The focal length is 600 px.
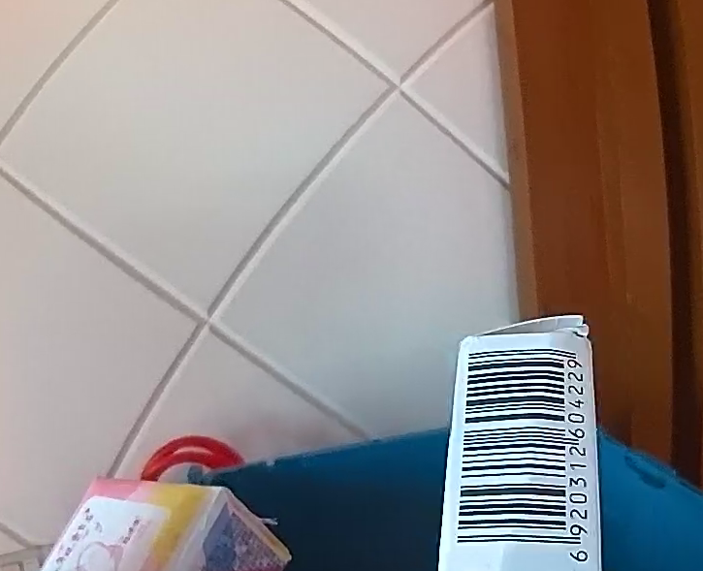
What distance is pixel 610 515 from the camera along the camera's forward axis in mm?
455

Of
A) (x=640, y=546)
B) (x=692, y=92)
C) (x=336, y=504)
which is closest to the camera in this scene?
(x=640, y=546)

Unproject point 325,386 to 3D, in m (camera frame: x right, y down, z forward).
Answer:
(-0.038, 0.141, 0.841)

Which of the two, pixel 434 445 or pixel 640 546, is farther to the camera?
pixel 434 445

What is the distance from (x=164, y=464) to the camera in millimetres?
683

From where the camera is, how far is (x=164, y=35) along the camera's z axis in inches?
31.01

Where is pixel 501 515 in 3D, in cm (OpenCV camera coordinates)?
(2.1, 3.2, 7.8)

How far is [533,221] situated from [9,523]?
0.864 meters

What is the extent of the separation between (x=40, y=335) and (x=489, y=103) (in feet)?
2.362

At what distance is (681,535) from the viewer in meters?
0.351

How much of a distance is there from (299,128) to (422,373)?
0.399 meters

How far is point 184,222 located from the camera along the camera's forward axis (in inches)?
31.56

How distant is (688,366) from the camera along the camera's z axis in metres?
0.797

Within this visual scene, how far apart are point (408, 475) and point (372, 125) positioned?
494 mm

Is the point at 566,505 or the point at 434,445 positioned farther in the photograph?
the point at 434,445

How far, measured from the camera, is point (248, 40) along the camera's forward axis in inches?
31.88

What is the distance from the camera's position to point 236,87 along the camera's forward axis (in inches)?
31.87

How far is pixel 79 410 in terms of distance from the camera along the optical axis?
774mm

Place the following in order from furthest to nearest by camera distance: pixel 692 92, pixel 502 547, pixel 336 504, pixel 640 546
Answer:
pixel 692 92
pixel 336 504
pixel 640 546
pixel 502 547

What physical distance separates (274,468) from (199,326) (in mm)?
279

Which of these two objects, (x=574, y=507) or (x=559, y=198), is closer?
(x=574, y=507)

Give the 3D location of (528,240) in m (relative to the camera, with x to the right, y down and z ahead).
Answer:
(0.232, -0.064, 0.778)

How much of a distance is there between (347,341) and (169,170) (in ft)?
1.161
